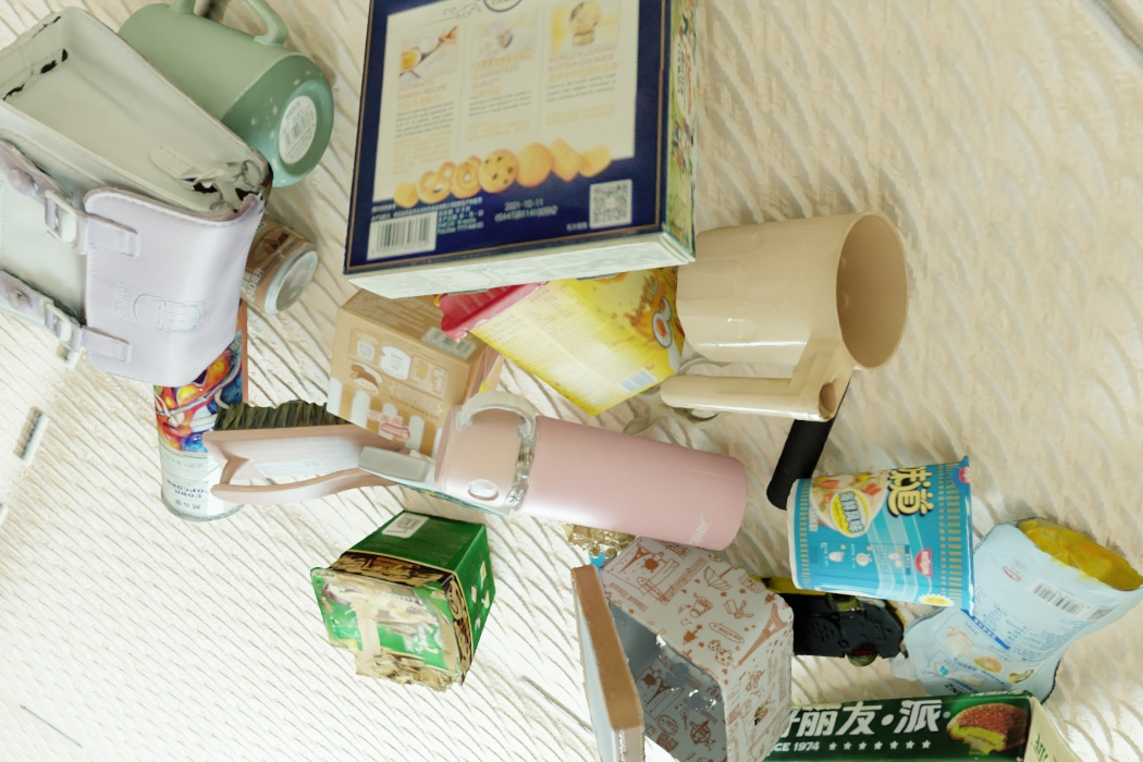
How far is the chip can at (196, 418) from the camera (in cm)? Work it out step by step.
Opposite edges: (238, 311), (238, 508)
True span across the view ≈ 15.3 cm
Span in pixels = 508 - 311 = 197 px
Focal length ≈ 1000 px
Distance from the camera = focal length * true span / span in pixels = 1000 * 15.3 / 197 = 77.7 cm
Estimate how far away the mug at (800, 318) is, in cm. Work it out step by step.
Opposite edges: (676, 307), (908, 307)
True span across the view ≈ 12.6 cm
Span in pixels = 908 - 676 = 232 px
Distance from the camera = focal length * true span / span in pixels = 1000 * 12.6 / 232 = 54.3 cm
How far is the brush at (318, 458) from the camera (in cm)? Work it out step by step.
Opposite edges: (212, 457), (401, 444)
True span across the view ≈ 14.2 cm
Span in pixels = sqrt((401 - 212)^2 + (457 - 444)^2) = 189 px
Distance from the camera = focal length * true span / span in pixels = 1000 * 14.2 / 189 = 75.1 cm
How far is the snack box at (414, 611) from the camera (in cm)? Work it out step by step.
Opposite edges: (312, 586), (495, 586)
True span across the view ≈ 14.7 cm
Span in pixels = 495 - 312 = 183 px
Distance from the camera = focal length * true span / span in pixels = 1000 * 14.7 / 183 = 80.3 cm
